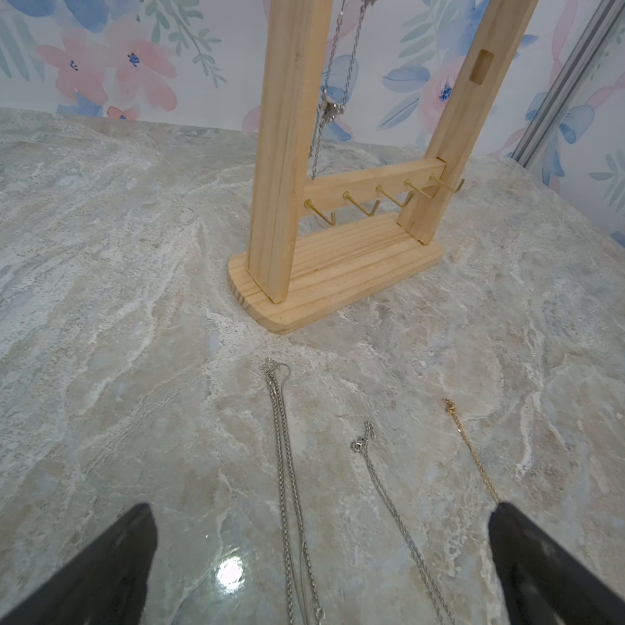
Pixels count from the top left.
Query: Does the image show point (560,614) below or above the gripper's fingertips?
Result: below
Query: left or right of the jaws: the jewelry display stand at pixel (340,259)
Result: right
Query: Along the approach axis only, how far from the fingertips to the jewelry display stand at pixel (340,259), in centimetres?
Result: 27.5 centimetres
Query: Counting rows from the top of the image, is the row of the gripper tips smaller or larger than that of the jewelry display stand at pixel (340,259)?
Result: larger
